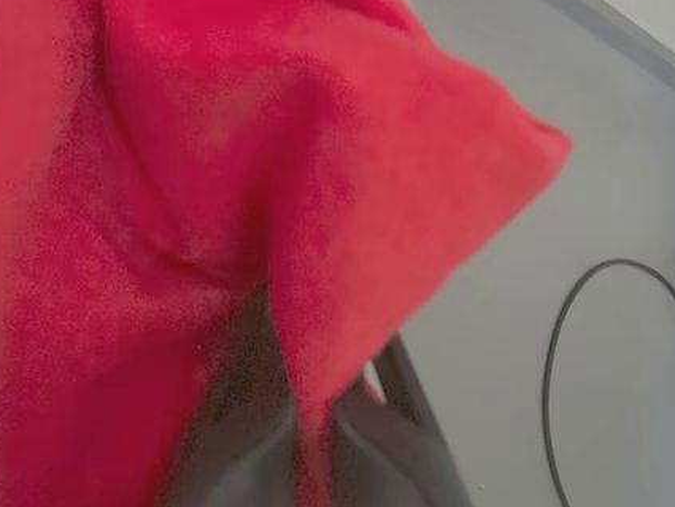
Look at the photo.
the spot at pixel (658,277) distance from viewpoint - 96.1 cm
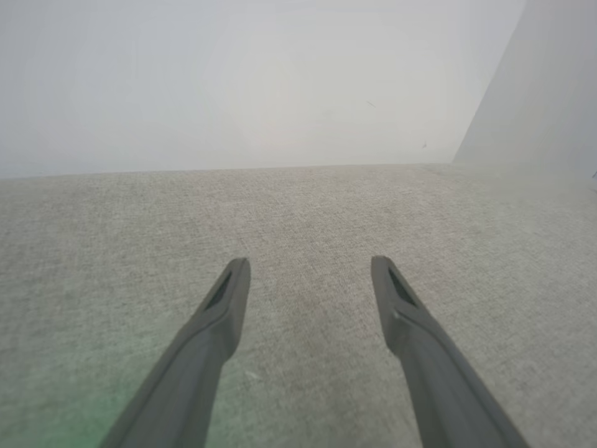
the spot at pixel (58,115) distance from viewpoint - 31.7 cm
